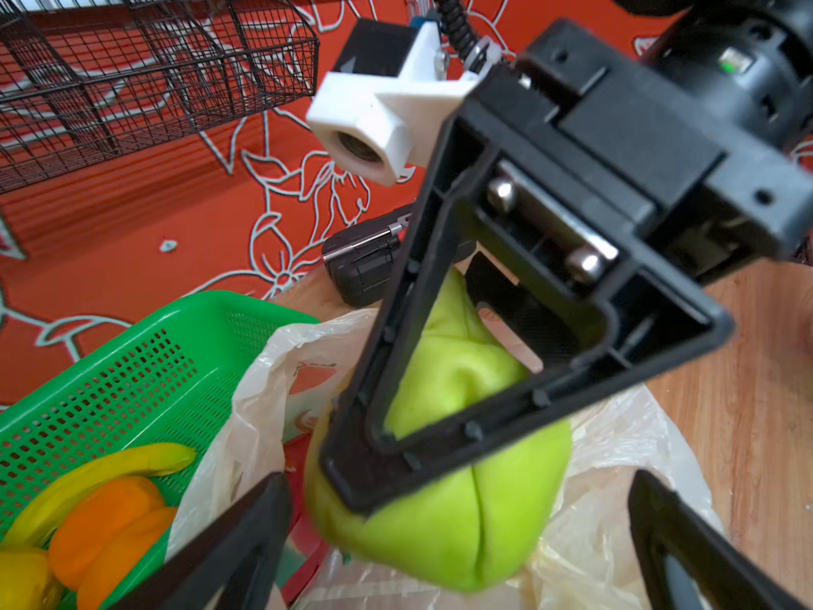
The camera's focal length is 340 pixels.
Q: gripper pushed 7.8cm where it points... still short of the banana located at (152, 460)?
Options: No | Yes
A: Yes
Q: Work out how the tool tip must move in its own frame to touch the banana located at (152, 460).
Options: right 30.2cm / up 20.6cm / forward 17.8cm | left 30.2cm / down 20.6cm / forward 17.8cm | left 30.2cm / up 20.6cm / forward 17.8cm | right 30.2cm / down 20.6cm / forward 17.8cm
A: left 30.2cm / down 20.6cm / forward 17.8cm
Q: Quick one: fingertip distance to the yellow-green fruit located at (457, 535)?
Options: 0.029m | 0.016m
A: 0.016m
